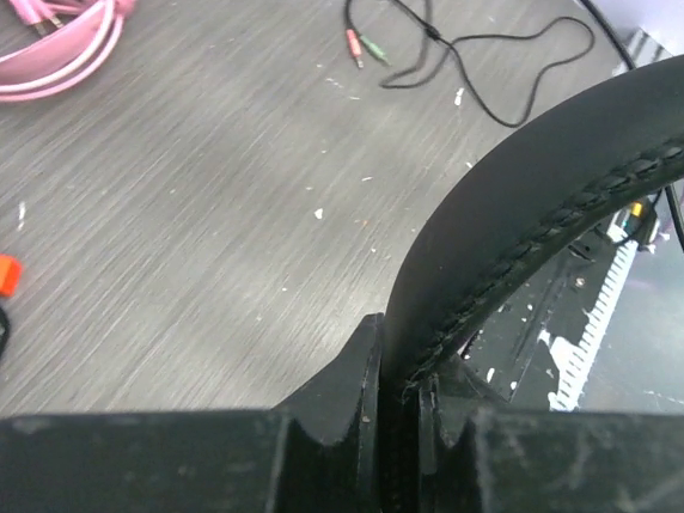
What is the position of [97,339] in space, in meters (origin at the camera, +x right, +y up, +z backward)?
(-0.189, -0.065, -0.428)

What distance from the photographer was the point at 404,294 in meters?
0.092

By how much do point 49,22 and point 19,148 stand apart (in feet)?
0.390

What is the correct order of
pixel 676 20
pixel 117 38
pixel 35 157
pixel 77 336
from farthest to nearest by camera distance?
pixel 676 20
pixel 117 38
pixel 35 157
pixel 77 336

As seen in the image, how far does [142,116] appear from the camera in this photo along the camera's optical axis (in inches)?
19.51

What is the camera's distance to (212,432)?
0.035 metres

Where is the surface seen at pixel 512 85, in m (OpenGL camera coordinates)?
(0.213, 0.214, -0.625)

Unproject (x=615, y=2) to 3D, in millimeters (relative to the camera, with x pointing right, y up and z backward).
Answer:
(400, 373, -713)

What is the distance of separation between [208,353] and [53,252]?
0.477ft

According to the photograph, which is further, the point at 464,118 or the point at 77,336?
the point at 464,118

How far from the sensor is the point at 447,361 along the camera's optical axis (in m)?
0.092

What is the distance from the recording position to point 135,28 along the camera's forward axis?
0.522 meters

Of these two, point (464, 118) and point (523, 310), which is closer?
point (523, 310)

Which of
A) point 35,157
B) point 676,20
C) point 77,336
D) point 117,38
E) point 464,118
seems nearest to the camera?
point 77,336

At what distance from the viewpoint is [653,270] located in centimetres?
58.7

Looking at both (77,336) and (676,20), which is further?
(676,20)

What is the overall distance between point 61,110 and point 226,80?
14.6cm

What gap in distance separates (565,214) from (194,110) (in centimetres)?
48.6

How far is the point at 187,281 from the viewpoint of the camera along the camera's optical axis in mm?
458

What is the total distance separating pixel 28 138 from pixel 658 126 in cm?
50.7

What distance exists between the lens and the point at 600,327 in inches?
21.28

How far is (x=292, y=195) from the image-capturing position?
1.663 feet
